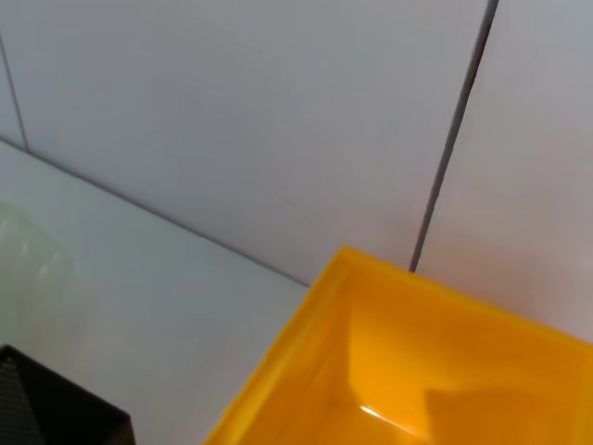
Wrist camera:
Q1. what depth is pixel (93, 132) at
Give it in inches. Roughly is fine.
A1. 19 inches

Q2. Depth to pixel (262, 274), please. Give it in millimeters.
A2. 457 millimeters

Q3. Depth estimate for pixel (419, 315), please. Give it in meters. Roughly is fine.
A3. 0.32 meters

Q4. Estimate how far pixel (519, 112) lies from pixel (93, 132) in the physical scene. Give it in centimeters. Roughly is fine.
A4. 35 centimeters

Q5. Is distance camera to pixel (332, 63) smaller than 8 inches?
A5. no

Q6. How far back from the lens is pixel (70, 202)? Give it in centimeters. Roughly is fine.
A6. 50 centimeters

